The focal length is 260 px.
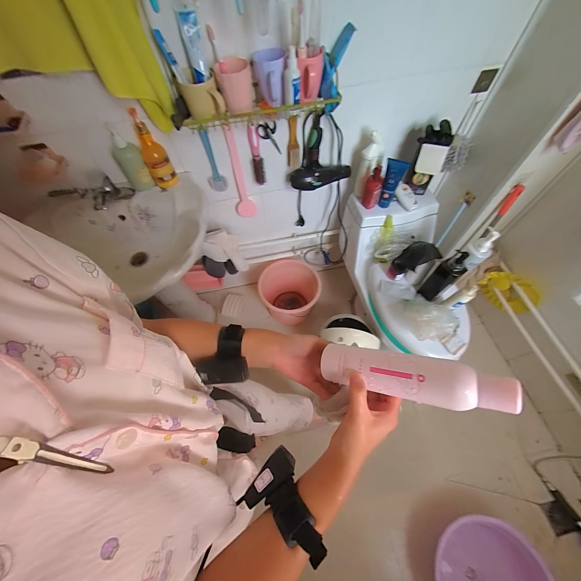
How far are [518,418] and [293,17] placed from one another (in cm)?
177.6

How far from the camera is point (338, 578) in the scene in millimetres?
1127

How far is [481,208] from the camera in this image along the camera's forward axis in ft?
3.428

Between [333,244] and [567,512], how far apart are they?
1.528m

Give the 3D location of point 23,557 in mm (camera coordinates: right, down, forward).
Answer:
(-141, 141, 136)

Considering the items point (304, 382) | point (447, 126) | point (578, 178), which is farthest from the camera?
point (578, 178)

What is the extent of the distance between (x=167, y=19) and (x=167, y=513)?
0.857 meters

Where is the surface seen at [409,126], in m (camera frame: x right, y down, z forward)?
(0.452, -0.623, 0.976)

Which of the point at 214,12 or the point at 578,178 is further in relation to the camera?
the point at 578,178

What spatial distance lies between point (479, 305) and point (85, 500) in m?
1.825

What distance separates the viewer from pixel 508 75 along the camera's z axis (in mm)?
912

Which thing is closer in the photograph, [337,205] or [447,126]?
[447,126]

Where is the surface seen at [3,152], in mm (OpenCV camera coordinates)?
(-763, -367, 681)

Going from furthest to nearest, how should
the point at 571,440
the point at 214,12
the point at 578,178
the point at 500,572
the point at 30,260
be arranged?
the point at 578,178
the point at 571,440
the point at 500,572
the point at 214,12
the point at 30,260

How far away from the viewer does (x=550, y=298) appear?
1096 mm

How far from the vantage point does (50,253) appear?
23.2 centimetres

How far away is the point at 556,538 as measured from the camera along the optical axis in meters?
1.045

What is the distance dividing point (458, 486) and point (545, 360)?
68.6cm

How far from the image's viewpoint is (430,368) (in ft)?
0.929

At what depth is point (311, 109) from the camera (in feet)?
2.315

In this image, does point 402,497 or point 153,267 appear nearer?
point 153,267

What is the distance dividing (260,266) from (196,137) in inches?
28.46

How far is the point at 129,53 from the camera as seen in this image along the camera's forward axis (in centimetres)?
54.7
